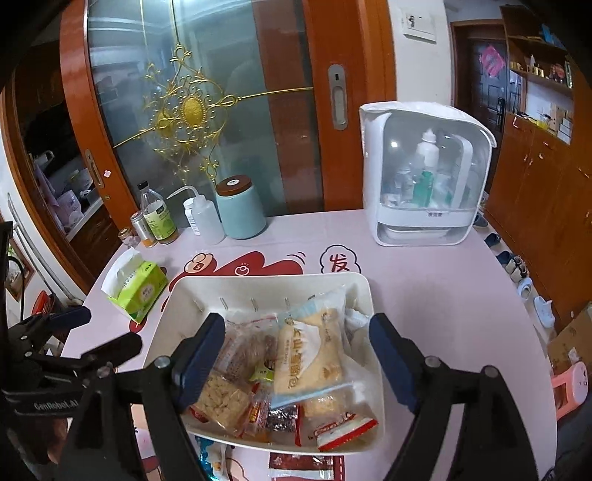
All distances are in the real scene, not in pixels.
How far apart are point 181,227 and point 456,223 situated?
75.6 cm

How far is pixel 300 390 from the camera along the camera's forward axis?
23.0 cm

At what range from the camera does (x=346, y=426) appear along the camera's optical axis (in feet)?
0.634

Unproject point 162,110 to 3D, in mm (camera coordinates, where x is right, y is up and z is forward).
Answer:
(-349, 378, 424)

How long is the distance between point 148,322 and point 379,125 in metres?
0.584

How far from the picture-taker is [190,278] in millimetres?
357

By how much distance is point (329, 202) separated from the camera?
2.016 feet

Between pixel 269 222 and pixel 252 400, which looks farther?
pixel 269 222

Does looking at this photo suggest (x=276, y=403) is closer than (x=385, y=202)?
Yes

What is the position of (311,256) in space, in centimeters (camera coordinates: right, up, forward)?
(3.1, -0.5, 48.3)

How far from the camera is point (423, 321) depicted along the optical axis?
33.5 cm

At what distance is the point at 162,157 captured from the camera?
20.72 inches

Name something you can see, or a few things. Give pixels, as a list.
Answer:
- red-and-white packet (300, 466)

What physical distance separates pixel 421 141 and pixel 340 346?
38.7 centimetres

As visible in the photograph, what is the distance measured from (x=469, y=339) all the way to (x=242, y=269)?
0.474m

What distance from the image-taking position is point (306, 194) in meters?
0.618

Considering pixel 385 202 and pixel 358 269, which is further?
pixel 358 269

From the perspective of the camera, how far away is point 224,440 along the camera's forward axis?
17.8 centimetres
